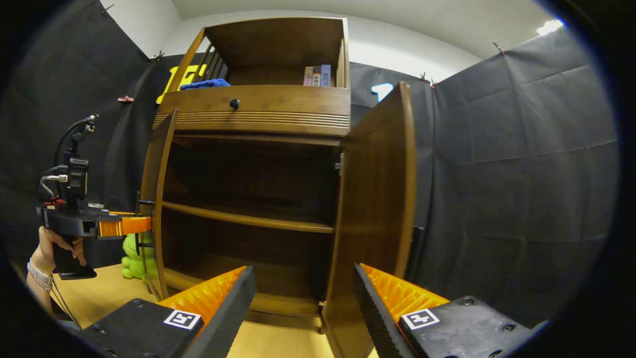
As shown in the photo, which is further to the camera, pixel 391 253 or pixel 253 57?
pixel 253 57

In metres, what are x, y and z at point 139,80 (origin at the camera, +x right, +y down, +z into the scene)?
(-1.112, -0.697, 0.830)

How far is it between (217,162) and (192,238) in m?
0.383

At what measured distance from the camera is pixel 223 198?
81.8cm

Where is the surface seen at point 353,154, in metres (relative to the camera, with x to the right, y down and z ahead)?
(0.064, -0.050, 0.378)

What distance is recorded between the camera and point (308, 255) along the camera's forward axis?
2.749 feet

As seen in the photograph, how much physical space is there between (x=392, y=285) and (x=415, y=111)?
50.02 inches

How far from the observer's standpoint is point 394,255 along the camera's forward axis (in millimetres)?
185

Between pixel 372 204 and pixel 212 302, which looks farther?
pixel 372 204

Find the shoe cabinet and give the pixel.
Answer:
(256, 206)

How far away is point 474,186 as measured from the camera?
0.802 metres

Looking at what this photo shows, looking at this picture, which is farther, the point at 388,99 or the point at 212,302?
the point at 388,99

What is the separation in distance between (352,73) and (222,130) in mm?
994

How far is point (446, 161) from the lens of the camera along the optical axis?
1.003 metres

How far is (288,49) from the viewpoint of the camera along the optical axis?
30.34 inches

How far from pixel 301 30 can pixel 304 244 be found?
39.15 inches

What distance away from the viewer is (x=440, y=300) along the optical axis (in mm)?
81

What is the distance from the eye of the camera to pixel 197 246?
0.752 m
